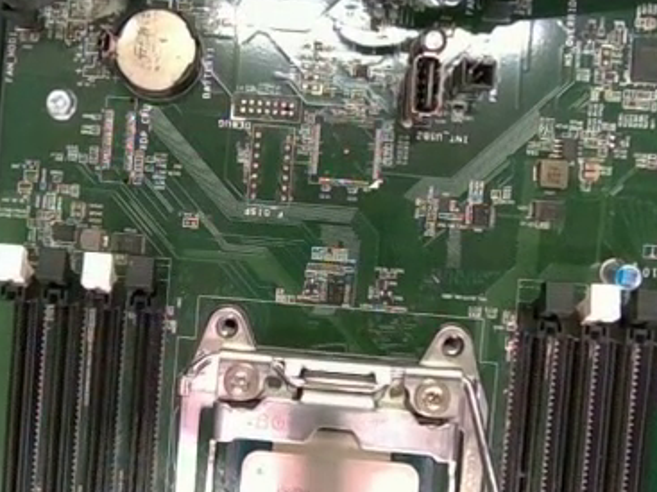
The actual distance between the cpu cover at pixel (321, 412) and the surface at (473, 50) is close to 9.6 cm.
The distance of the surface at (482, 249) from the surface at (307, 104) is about 5.6 cm.
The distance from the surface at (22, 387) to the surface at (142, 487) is 3.9 cm.
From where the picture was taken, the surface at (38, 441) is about 17.3 cm away.
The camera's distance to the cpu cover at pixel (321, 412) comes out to 17.0 cm.
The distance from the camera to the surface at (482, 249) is 17.9 cm.
